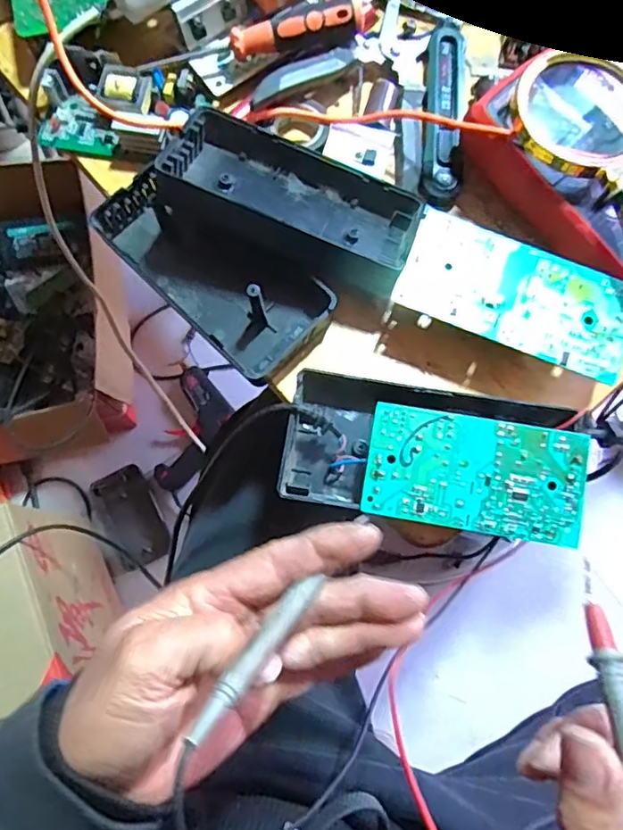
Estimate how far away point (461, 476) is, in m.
0.337
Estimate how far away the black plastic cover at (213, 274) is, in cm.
41.4
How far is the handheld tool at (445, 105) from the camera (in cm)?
44.7
